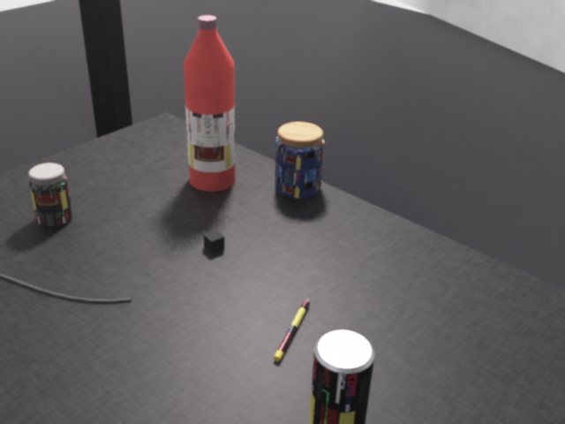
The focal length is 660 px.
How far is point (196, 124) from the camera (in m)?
1.178
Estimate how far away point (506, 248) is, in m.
2.676
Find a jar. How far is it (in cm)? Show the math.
Pixel: (50, 194)
Edge pixels: (44, 163), (57, 226)
Apparent size = √((57 - 44)² + (226 - 163)²) = 64 px
Actual size ≈ 10.7 cm
Depth = focal length × actual size / apparent size = 660 × 10.7 / 64 = 110.3 cm
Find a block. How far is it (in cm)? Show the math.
Pixel: (214, 241)
Edge pixels: (203, 245), (223, 238)
Apparent size = √((223 - 203)² + (245 - 238)²) = 21 px
Actual size ≈ 3.6 cm
Depth = focal length × actual size / apparent size = 660 × 3.6 / 21 = 113.1 cm
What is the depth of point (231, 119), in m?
1.194
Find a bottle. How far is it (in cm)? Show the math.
Pixel: (210, 109)
Edge pixels: (206, 15), (212, 190)
Apparent size = √((212 - 206)² + (190 - 15)²) = 175 px
Actual size ≈ 31.5 cm
Depth = focal length × actual size / apparent size = 660 × 31.5 / 175 = 118.8 cm
